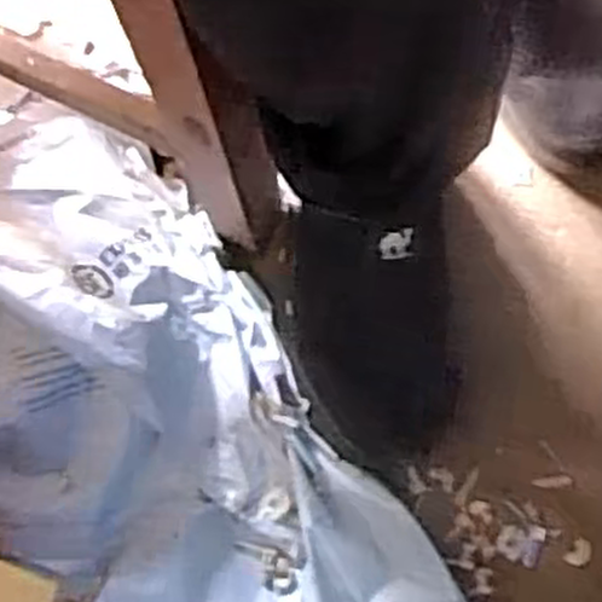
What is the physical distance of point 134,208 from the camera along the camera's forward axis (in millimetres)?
638

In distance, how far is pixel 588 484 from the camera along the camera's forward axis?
24.64 inches

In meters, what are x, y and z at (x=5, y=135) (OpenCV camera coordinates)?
(-0.191, -0.107, 0.607)

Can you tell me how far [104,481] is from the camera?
1.979ft

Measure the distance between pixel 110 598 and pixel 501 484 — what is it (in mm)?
253

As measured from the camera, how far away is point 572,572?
613mm

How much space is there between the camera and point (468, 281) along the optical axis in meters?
0.652

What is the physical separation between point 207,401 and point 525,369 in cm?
20.9

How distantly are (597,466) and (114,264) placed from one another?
0.331 meters

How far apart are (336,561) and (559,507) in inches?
5.74

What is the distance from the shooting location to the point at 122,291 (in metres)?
0.597

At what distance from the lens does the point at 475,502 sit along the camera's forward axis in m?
0.620

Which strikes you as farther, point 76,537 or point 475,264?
point 475,264

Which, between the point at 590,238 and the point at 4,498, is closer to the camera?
the point at 4,498

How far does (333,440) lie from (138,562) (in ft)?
0.466

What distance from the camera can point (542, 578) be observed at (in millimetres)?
612

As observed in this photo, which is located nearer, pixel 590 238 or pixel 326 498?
pixel 326 498

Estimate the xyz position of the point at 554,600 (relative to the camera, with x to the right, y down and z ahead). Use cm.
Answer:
(15.4, 18.2, 60.9)

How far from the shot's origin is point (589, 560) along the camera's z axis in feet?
2.019

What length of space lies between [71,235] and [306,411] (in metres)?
0.186

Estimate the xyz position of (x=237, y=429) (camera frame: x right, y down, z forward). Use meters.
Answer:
(-0.040, 0.081, 0.608)
